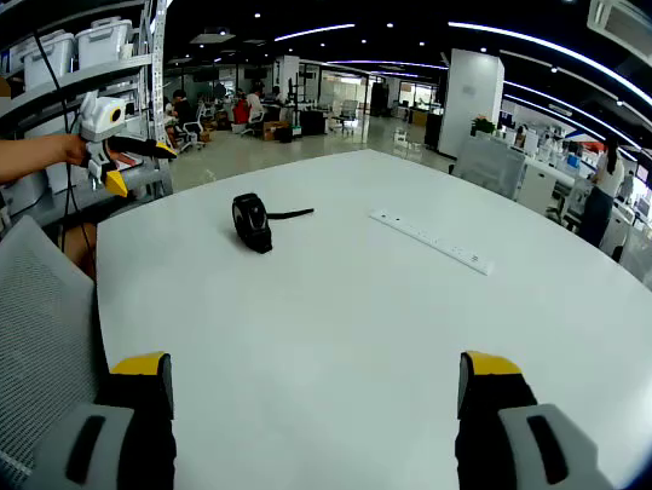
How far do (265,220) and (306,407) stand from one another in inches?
12.13

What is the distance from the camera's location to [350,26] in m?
3.594

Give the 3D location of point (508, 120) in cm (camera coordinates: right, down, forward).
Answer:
(448.9, -296.9, 448.3)

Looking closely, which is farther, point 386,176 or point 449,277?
point 386,176

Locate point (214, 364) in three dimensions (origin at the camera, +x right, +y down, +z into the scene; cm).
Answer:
(-12.6, 13.8, 24.9)

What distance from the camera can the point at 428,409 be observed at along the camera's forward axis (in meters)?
0.218

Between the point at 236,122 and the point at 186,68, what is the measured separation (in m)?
2.242

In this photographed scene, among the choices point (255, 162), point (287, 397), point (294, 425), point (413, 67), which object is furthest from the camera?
point (413, 67)

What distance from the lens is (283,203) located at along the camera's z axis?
604 mm

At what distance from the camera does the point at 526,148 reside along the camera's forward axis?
3.618 meters

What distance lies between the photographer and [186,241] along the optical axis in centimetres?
44.8

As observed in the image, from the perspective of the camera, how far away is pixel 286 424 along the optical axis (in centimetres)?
20.3

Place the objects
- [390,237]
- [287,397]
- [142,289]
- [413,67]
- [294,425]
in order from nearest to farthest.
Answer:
[294,425] < [287,397] < [142,289] < [390,237] < [413,67]

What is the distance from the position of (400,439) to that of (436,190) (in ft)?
2.454

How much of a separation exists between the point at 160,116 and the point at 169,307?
952mm

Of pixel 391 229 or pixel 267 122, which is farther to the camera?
pixel 267 122

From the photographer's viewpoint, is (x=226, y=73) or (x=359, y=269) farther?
(x=226, y=73)

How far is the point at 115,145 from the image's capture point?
0.987 feet

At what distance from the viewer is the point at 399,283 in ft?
1.282

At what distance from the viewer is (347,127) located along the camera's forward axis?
5347 millimetres

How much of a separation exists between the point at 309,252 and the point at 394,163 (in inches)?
29.02

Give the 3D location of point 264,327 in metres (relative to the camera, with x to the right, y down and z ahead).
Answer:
(-0.077, 0.105, 0.305)

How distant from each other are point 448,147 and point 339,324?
18.202 ft
